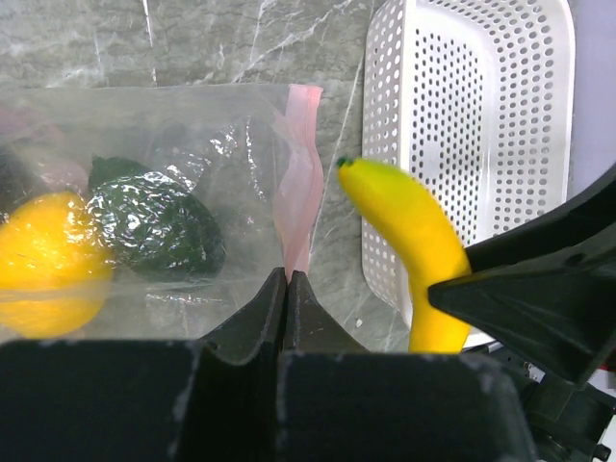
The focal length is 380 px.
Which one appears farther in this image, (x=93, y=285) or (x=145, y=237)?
(x=145, y=237)

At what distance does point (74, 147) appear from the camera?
258 mm

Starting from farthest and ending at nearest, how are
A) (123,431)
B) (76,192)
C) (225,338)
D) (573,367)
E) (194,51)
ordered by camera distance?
(194,51), (76,192), (573,367), (225,338), (123,431)

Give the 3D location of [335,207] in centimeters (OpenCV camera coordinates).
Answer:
(2.8, -2.5, 36.7)

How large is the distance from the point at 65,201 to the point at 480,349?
1.619 ft

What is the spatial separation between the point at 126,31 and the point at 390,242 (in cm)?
23.9

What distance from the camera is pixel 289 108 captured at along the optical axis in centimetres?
32.9

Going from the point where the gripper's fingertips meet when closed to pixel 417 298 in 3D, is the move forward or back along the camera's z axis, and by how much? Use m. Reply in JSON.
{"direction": "forward", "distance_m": 0.074}

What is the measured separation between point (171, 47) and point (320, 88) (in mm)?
124

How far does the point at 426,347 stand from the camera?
0.757 feet

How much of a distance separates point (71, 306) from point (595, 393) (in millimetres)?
480

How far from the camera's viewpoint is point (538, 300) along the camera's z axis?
0.177 meters

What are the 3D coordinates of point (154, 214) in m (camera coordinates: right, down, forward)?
(-0.111, -0.014, 0.273)

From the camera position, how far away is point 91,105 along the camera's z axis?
0.261m

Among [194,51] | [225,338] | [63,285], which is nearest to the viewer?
[225,338]

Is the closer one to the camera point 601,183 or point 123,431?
point 123,431

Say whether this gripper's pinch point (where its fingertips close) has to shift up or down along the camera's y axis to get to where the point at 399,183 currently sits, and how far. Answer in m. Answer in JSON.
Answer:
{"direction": "up", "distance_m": 0.041}

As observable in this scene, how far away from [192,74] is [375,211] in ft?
0.657

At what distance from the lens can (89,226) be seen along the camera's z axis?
0.793 ft

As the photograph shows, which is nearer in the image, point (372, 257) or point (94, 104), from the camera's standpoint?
point (94, 104)

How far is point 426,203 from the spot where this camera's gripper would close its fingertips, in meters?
0.079

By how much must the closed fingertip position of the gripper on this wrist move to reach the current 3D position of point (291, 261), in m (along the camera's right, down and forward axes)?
(0.000, -0.007, -0.001)

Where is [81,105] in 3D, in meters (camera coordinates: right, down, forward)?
(-0.156, -0.089, 0.258)

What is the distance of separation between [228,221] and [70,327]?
135mm

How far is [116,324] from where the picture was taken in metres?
0.282

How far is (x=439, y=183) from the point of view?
42.6 cm

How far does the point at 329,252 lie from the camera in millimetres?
369
